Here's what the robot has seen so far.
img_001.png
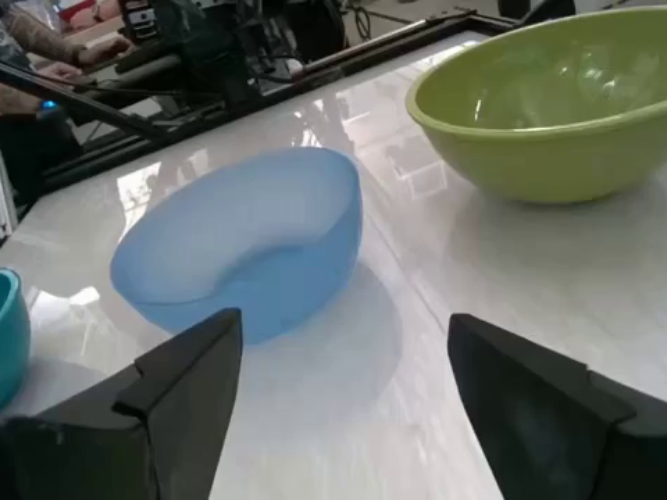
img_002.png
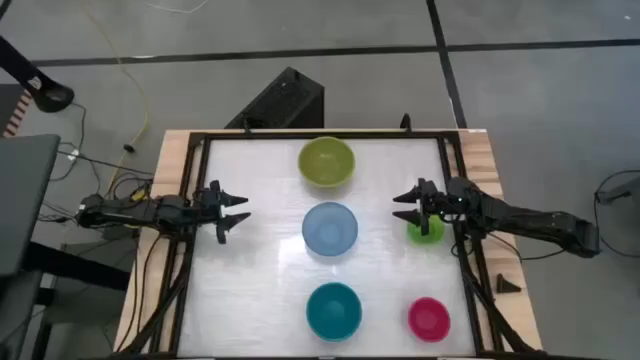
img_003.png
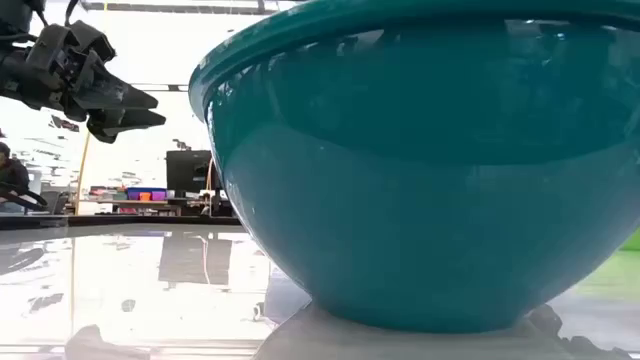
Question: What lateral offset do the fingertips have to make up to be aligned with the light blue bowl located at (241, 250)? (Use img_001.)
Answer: 6.0 cm to the left

